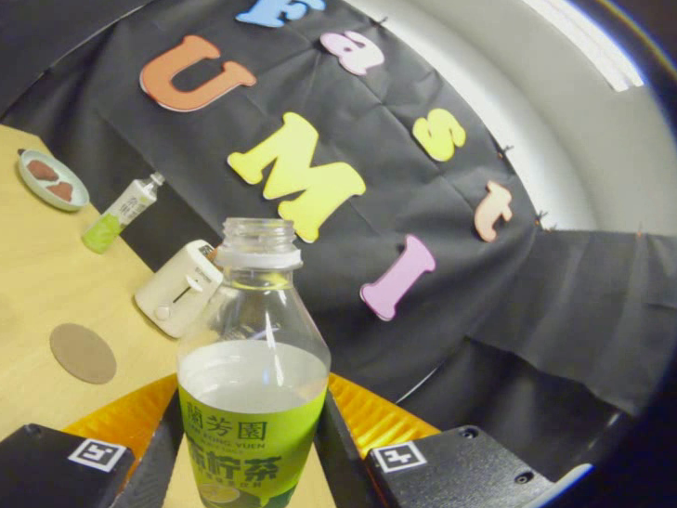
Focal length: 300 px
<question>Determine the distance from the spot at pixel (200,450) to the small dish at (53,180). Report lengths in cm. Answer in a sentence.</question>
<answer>The vector from the spot at pixel (200,450) to the small dish at (53,180) has a length of 64.9cm.</answer>
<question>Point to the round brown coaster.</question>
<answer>(84,353)</answer>
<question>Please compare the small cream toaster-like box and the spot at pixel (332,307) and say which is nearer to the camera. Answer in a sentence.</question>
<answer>From the camera's viewpoint, the closer of the small cream toaster-like box and the spot at pixel (332,307) is the small cream toaster-like box.</answer>
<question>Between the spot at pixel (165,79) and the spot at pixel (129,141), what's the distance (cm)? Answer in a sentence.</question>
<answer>The spot at pixel (129,141) lies at a distance from the spot at pixel (165,79) of about 23.6cm.</answer>
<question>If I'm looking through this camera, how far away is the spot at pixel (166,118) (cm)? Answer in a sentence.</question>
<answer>The distance from the camera to the spot at pixel (166,118) is 60.6cm.</answer>
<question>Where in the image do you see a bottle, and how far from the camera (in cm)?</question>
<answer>(253,381), 9.1cm</answer>
